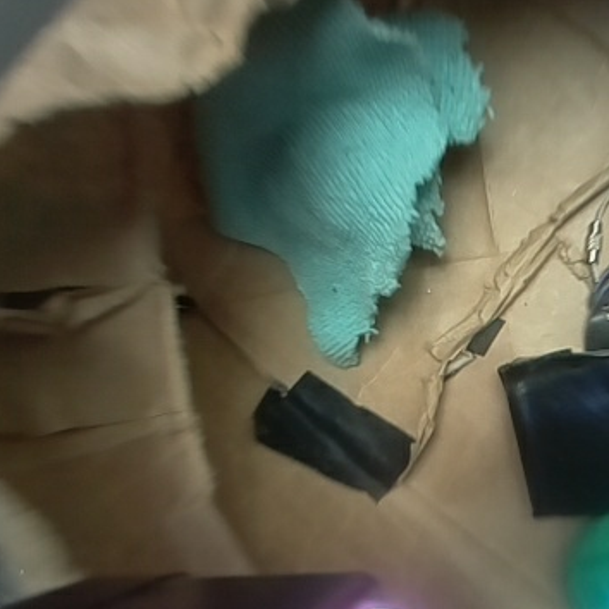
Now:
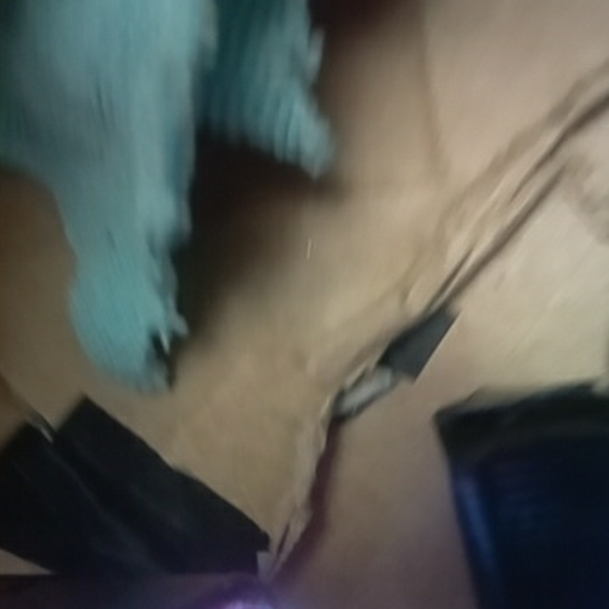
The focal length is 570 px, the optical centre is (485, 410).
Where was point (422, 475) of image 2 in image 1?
[490, 403]
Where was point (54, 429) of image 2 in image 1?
[288, 389]
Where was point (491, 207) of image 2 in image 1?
[520, 267]
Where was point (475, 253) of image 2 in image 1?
[514, 290]
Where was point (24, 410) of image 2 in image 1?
[270, 380]
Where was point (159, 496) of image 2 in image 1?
[351, 421]
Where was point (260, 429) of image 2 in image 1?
[406, 383]
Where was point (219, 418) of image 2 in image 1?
[384, 379]
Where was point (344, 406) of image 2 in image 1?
[449, 370]
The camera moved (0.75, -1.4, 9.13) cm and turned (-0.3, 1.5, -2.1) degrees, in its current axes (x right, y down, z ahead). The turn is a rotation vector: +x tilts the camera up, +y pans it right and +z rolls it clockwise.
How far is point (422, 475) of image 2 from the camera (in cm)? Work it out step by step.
Match in image 1: (490, 403)
Lens distortion: small
With the camera's turn undone = (490, 403) rotated by (0.3, -1.5, 2.1) degrees = (475, 400)
Disparity in y = 400 - 475 = -75 px
Pixels from centre = 400 - 410 = -10 px
Depth = (focal length * move down - pixels from centre * move ahead) / disparity = (570 * (-1.4) - (-10) * 9.13) / (-75) = (-798 - (-91.3)) / (-75) = -706.7 / (-75) = 9.4 cm
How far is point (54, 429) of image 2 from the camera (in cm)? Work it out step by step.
Match in image 1: (288, 389)
Lens distortion: too large to triangulate
Depth ≈ 9.9 cm
